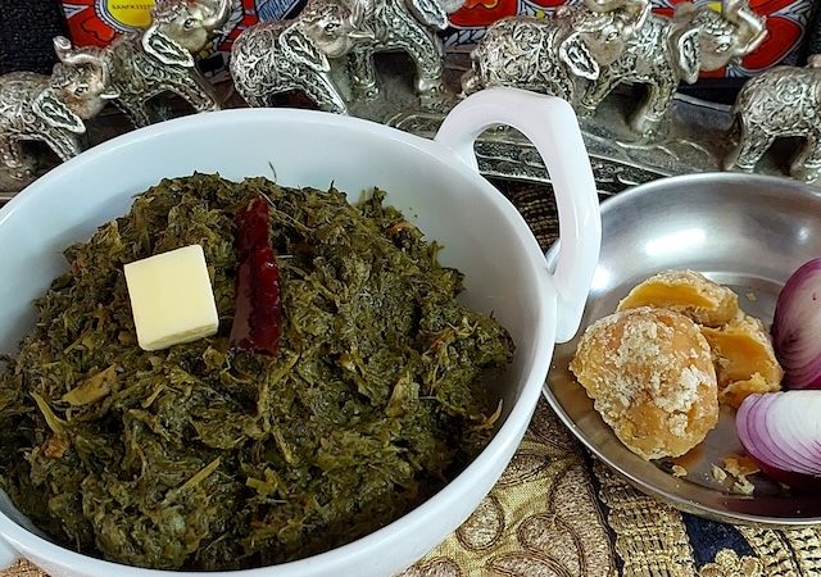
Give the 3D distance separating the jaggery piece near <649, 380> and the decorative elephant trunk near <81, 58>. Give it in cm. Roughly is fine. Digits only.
23
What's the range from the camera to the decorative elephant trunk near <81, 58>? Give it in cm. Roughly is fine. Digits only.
52
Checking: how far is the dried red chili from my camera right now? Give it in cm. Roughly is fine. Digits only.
41
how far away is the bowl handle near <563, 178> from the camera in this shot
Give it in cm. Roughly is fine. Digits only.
41
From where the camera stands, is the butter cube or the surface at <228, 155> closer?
butter cube
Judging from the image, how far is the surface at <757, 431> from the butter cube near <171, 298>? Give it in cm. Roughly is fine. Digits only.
19
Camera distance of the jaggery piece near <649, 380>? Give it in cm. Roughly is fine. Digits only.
46
